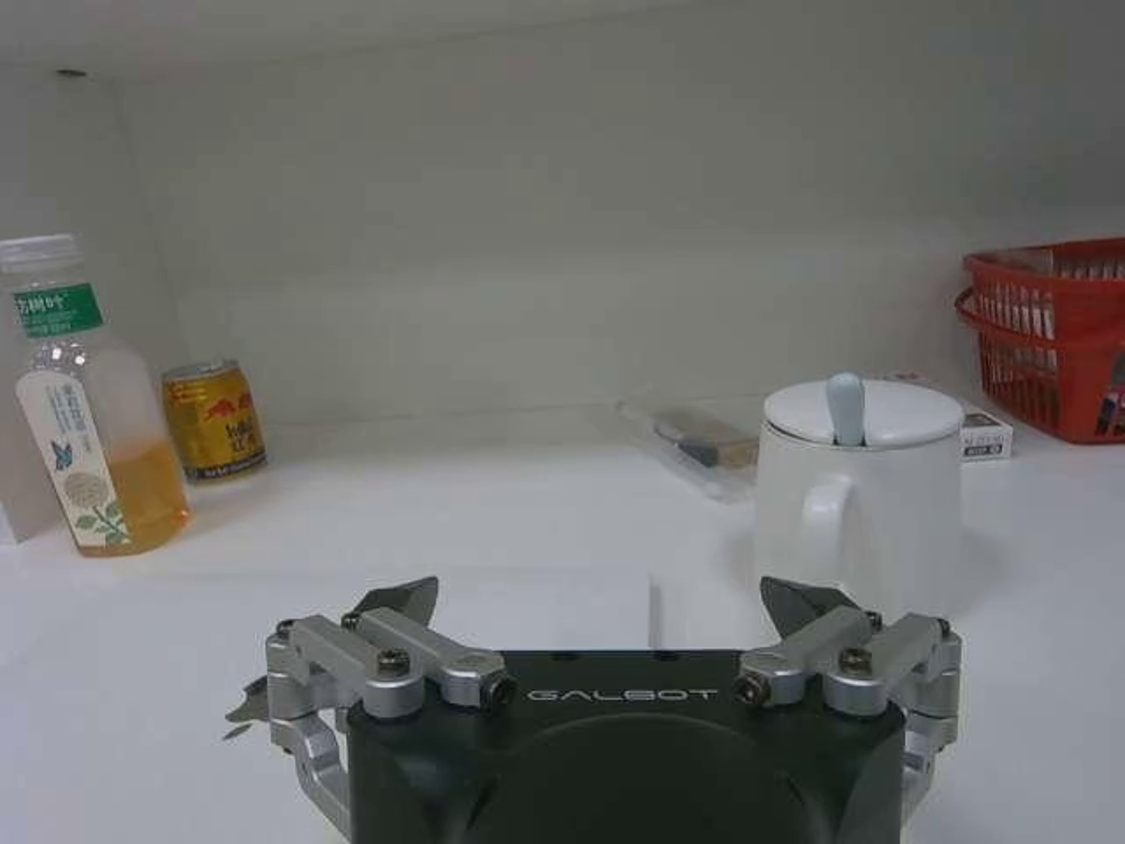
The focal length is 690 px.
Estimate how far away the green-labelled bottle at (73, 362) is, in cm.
41.7
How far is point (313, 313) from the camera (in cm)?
65.7
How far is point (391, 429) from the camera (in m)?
0.652
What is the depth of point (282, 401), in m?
0.692
